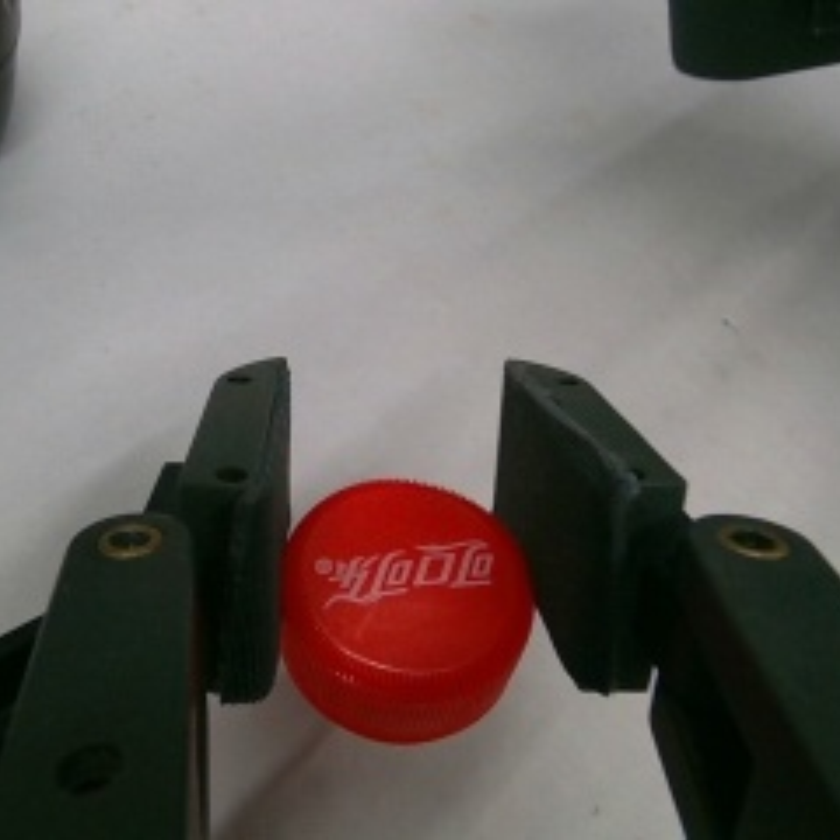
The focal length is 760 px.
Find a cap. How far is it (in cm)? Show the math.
Location: (404, 610)
Opposite edges: (407, 481), (407, 743)
Apparent size = 743 - 481 = 262 px
Physical size ≈ 3.1 cm
Depth = focal length × physical size / apparent size = 760 × 3.1 / 262 = 9.0 cm
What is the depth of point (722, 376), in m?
0.167
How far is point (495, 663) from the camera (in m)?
0.082
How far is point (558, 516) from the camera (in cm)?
8.9
